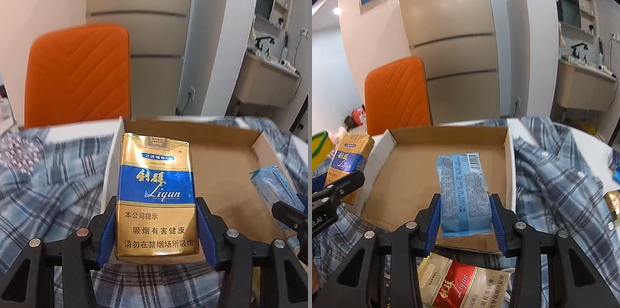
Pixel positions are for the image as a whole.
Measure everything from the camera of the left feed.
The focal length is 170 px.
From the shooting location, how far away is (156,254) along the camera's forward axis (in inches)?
3.44

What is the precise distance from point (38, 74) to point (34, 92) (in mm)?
61

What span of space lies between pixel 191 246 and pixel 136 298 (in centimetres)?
9.2

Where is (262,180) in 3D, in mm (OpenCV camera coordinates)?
(114, 28, 149)

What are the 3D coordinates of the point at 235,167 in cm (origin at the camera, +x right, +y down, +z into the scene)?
(12.7, 2.0, 24.1)

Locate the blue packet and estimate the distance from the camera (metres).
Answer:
[274, 182], 0.141 metres

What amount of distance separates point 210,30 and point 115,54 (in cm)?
90.0

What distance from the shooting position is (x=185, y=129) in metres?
0.248

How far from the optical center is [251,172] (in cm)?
23.7

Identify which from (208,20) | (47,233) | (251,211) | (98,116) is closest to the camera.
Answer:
(47,233)

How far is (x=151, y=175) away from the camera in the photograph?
110mm

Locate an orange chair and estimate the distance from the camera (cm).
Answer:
(79, 73), 39.8 cm

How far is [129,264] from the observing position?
0.458 feet

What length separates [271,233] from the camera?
0.167 metres

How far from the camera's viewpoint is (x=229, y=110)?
1.760m

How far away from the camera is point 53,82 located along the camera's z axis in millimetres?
407

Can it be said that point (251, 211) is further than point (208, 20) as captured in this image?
No

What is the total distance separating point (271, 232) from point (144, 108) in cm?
94.8

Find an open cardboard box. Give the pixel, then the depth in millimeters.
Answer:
[228,171], 233 millimeters

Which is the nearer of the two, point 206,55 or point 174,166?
point 174,166
